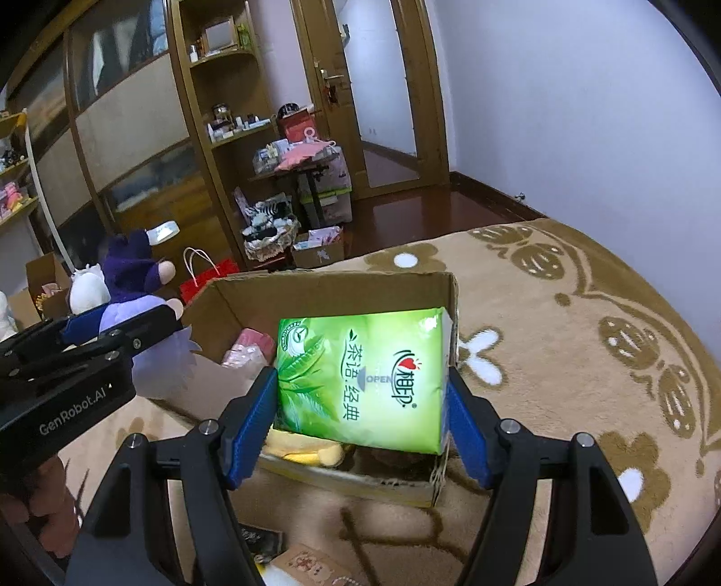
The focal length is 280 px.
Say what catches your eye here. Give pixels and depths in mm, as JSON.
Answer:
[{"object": "green tissue pack", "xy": [365, 376], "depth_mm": 97}, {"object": "cardboard box", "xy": [315, 288], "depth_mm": 233}, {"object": "tan blanket", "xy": [563, 360], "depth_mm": 220}]

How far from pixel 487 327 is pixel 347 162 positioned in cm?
174.0

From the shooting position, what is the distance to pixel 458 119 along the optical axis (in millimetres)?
1584

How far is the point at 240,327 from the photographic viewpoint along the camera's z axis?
1.003 feet

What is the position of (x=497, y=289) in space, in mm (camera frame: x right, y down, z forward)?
(173, -13, 321)

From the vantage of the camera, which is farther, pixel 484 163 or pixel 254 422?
pixel 484 163

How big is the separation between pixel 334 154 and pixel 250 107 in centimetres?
56.2

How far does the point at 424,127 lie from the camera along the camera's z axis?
168.6cm

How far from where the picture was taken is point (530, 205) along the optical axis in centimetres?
129.4

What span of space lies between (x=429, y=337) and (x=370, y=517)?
0.17 metres

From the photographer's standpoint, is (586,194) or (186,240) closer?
(586,194)

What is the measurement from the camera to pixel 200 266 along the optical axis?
1299 mm

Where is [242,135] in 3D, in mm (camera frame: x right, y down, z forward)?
(-535, -742, 1019)

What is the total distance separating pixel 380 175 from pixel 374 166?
0.08 m

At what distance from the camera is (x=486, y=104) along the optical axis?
124.8 centimetres

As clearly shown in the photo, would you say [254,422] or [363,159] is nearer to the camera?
[254,422]

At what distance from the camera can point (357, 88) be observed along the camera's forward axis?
146.0 centimetres

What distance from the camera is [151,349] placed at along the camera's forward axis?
12.2 centimetres
